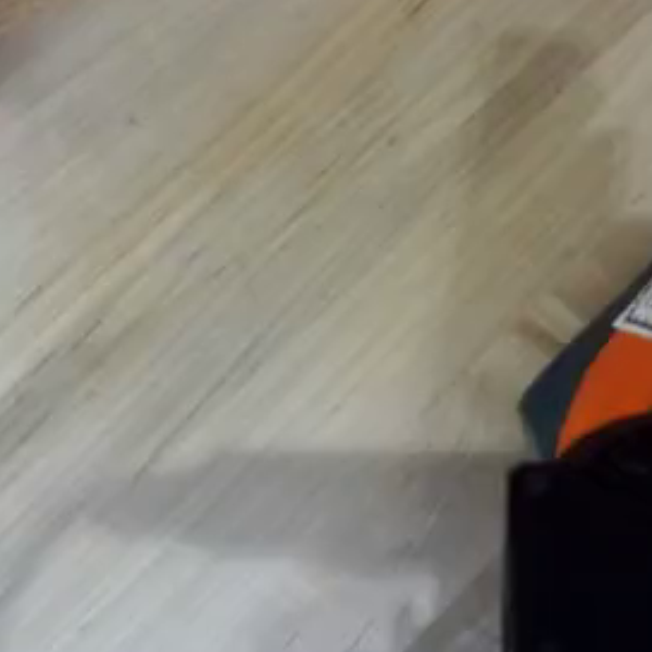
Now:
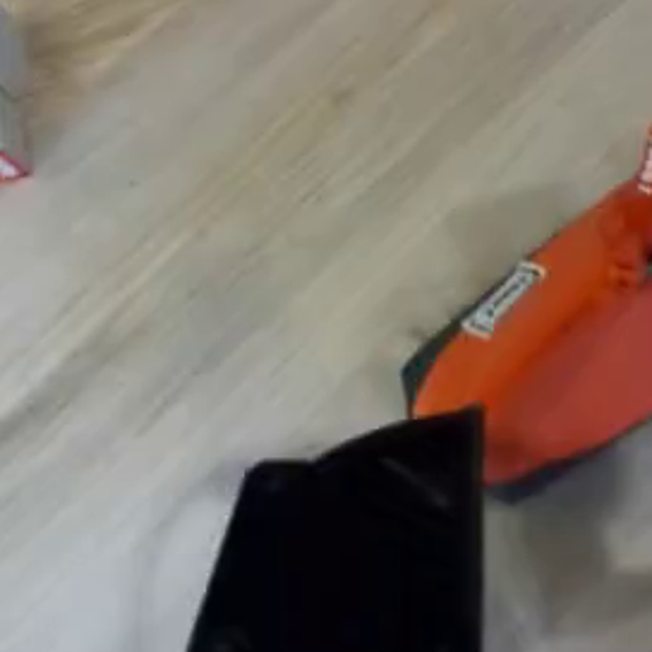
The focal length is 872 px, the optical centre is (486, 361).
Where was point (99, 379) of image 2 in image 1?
[81, 395]
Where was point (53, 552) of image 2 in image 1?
[11, 650]
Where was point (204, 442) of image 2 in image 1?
[234, 484]
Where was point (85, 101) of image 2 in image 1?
[65, 10]
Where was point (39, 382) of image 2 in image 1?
out of view
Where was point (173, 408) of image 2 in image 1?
[189, 436]
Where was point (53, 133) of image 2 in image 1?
[20, 51]
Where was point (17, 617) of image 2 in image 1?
out of view
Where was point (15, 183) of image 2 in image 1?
out of view
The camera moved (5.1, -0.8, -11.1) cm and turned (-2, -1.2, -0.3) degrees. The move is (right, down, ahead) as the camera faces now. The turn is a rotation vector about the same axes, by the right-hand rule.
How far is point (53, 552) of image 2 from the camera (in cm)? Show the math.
Same point in image 1: (11, 650)
Lens distortion: small
Without the rotation = (11, 650) rotated by (2, 1.2, 0.3) degrees = (38, 611)
Disparity in y = 611 - 552 = 59 px
Pixels from centre = 611 - 361 = 250 px
Depth = (focal length * move down - pixels from centre * move ahead) / disparity = (872 * (-0.8) - 250 * (-11.1)) / 59 = (-697.6 - (-2775)) / 59 = 2077.4 / 59 = 35.2 cm
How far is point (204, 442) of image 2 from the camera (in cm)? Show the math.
Same point in image 1: (234, 484)
Lens distortion: small
Without the rotation = (234, 484) rotated by (2, 1.2, 0.3) degrees = (254, 451)
Disparity in x = 254 - 204 = 50 px
Pixels from centre = 254 - 486 = -232 px
Depth = (focal length * move right - pixels from centre * move ahead) / disparity = (872 * 5.1 - (-232) * (-11.1)) / 50 = (4447.2 - 2575.2) / 50 = 1872 / 50 = 37.4 cm
